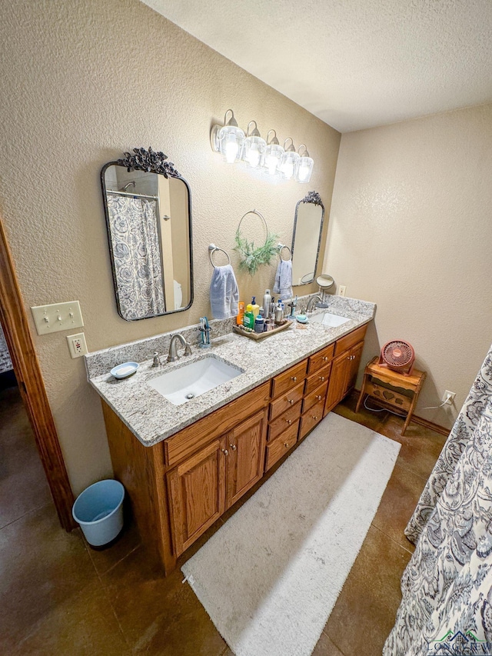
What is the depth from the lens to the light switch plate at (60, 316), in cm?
113.1
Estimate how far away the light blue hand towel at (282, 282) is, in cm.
211.1
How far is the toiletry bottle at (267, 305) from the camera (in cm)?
195.4
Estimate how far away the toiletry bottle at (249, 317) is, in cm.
185.1
